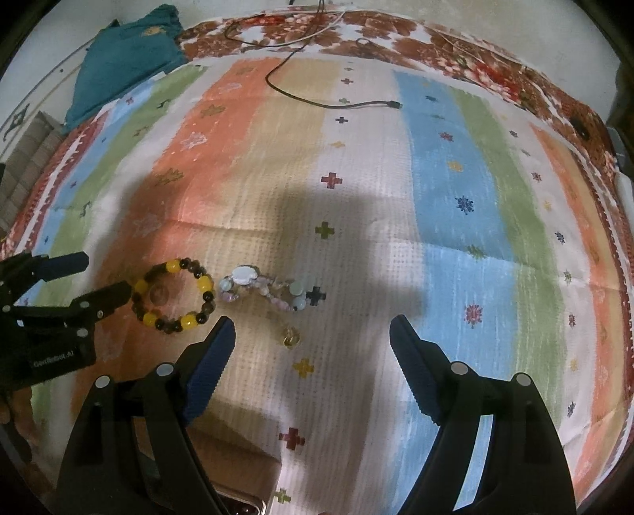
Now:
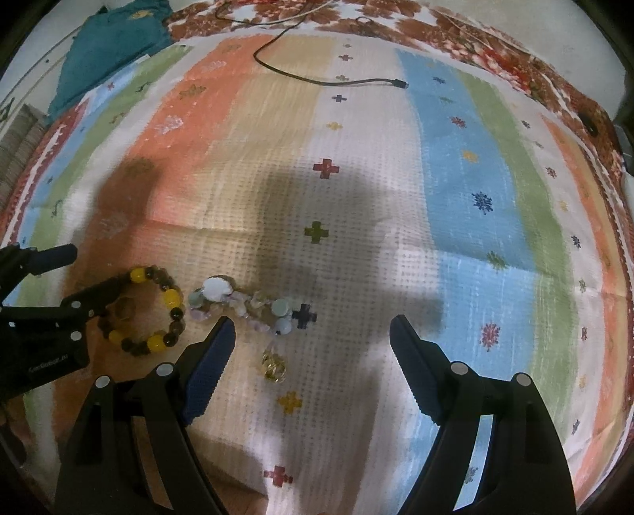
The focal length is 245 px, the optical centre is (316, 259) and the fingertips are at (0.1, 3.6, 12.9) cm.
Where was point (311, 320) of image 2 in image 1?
[321, 298]
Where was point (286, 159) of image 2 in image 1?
[299, 173]
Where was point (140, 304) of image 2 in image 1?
[173, 290]
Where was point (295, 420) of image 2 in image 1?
[308, 383]
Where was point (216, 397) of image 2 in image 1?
[240, 365]
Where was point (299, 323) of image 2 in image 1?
[312, 301]
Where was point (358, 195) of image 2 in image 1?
[358, 201]
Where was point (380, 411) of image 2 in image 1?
[379, 375]
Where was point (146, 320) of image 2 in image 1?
[179, 303]
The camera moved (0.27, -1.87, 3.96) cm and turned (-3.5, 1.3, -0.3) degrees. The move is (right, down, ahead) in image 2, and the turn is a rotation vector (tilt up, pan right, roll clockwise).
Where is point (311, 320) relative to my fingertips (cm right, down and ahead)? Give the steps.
In image 1: (321, 298)
Lens distortion: small
Corrected for the turn = (321, 298) rotated by (3.5, -1.3, 0.3) degrees = (315, 283)
Parallax in y = 283 - 320 = -37 px
Pixels from centre = 283 - 259 = 24 px
Depth = (focal length × move down - pixels from centre × move ahead) / parallax = (245 × (-1.87) - 24 × 3.96) / (-37) = (-458.15 - 95.04) / (-37) = -553.19 / (-37) = 15.0 cm
Right of the camera = (x - centre x) × depth / focal length = (311 - 316) × 15.0 / 245 = -0.3 cm
Down from the camera = (y - centre y) × depth / focal length = (320 - 259) × 15.0 / 245 = 3.7 cm
Offset = (right, down, depth) - fingertips = (-0.3, 3.7, 15.0) - (0.1, 3.6, 12.9) = (-0.4, 0.1, 2.1) cm
Between the fingers? no
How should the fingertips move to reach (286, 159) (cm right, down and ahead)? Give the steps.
In image 1: (299, 173)
Lens distortion: small
Corrected for the turn = (299, 173) rotated by (3.5, -1.3, 0.3) degrees = (293, 156)
Parallax in x = 293 - 286 = 7 px, too small to triangulate
Depth by eye ≈ 18.6 cm
Right of the camera ≈ -2.4 cm
Down from the camera ≈ -8.1 cm
Offset = (right, down, depth) - fingertips = (-2.4, -8.1, 18.6) - (0.1, 3.6, 12.9) = (-2.5, -11.7, 5.7) cm
Between the fingers? no
